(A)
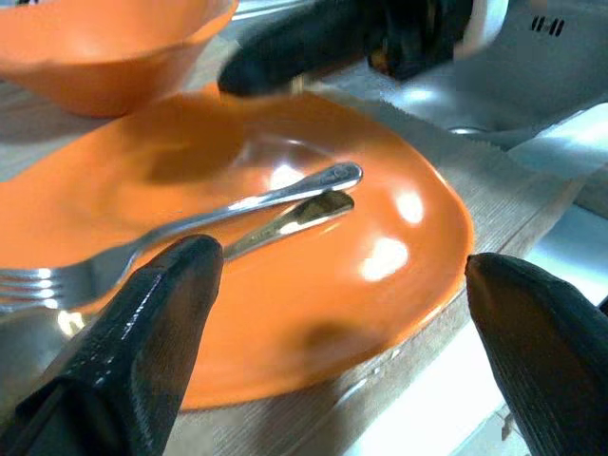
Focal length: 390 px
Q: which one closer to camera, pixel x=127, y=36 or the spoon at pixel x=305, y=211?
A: the spoon at pixel x=305, y=211
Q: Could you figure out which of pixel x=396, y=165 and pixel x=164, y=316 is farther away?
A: pixel x=396, y=165
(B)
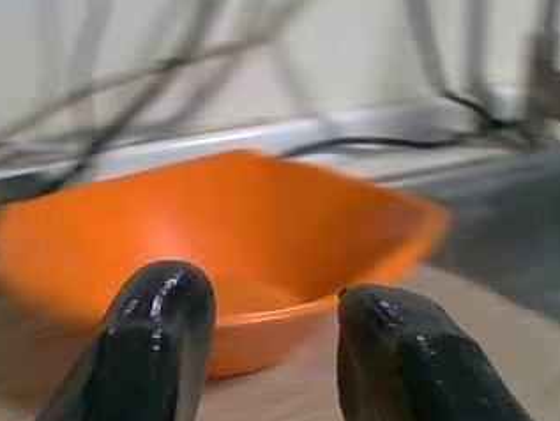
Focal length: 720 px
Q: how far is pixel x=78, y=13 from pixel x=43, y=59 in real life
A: approx. 1.5in
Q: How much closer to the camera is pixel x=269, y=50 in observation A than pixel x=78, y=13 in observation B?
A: 12.6in
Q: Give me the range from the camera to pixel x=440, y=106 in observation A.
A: approx. 26.2in
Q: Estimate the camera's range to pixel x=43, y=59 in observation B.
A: approx. 18.5in
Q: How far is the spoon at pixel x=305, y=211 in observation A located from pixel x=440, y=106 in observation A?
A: approx. 22.5in
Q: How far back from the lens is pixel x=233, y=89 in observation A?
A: approx. 6.3in
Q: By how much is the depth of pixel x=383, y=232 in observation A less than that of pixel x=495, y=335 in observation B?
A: 5.4in
